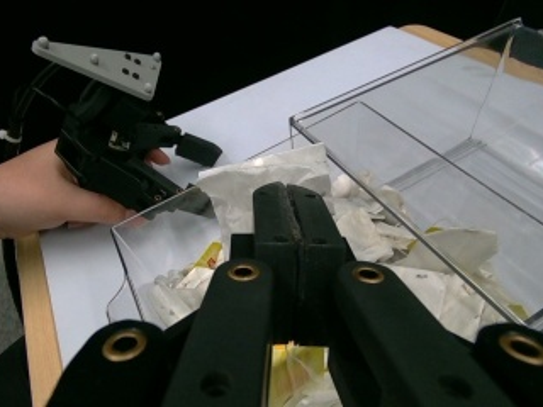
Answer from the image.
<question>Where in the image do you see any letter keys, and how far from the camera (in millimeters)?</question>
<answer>Not in the image.</answer>
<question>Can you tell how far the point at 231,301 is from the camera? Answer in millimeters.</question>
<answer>Approx. 64 mm.</answer>
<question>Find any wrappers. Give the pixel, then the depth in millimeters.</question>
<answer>370,229, 206 mm</answer>
